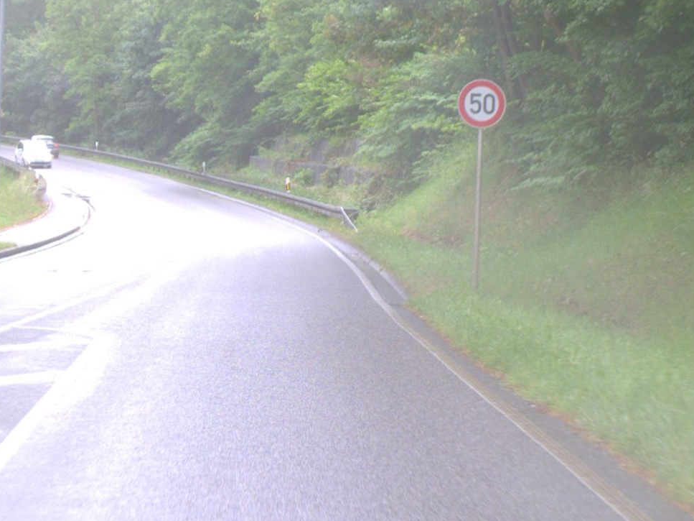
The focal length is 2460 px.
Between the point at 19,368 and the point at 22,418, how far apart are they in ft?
13.3

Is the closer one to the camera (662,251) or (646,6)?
(662,251)

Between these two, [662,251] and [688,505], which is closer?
[688,505]

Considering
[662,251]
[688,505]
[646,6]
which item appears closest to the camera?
[688,505]

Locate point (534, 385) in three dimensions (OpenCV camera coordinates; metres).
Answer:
(1.38, 0.91, 18.21)

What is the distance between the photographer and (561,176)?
5337cm

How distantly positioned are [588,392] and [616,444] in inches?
95.9

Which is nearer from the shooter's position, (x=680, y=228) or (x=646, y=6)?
(x=680, y=228)

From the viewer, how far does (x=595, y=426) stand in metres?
15.2

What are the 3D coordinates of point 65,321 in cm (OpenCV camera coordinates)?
(-296, 64, 2583)

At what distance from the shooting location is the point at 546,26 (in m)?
53.9

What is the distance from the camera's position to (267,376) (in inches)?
748

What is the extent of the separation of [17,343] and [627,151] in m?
27.9

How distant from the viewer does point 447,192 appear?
67.3 meters

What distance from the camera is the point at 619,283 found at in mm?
34698

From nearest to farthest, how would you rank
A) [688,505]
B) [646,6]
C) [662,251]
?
[688,505]
[662,251]
[646,6]

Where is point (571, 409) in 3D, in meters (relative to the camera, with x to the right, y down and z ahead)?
(1.47, 0.97, 16.20)

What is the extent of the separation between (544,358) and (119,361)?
11.4 ft

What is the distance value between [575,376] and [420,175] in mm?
55731

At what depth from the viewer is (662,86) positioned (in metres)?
44.5

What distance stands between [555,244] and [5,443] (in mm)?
33498

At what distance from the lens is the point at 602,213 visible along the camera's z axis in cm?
4638

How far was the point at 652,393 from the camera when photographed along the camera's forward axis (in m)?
15.0
